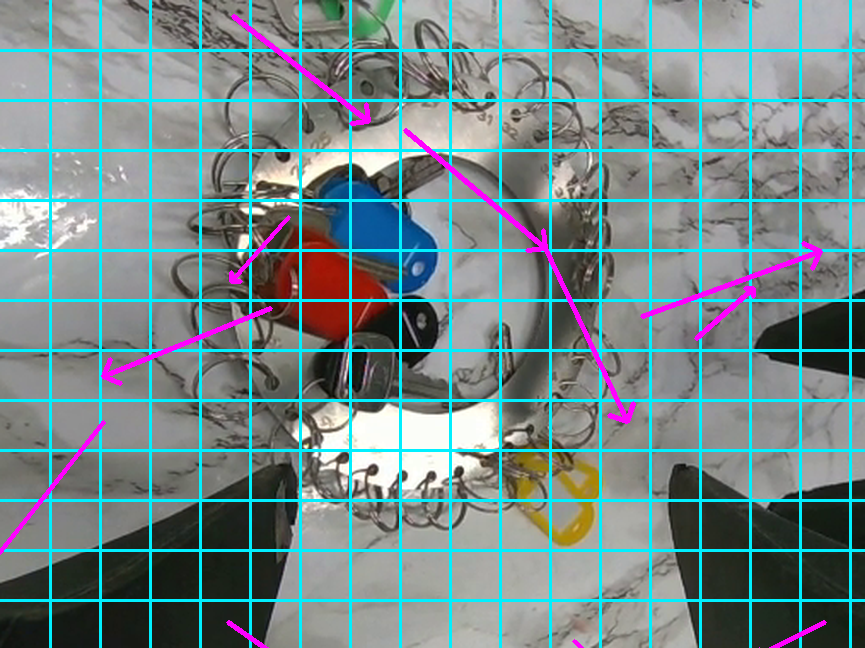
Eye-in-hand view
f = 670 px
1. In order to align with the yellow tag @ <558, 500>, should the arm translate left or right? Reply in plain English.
Pretty sure it's right.
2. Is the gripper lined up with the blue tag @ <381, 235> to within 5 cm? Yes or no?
Yes
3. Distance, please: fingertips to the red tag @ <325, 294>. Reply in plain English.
My estimate: 8 cm.
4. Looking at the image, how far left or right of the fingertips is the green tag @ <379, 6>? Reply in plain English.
Around 3 cm left.
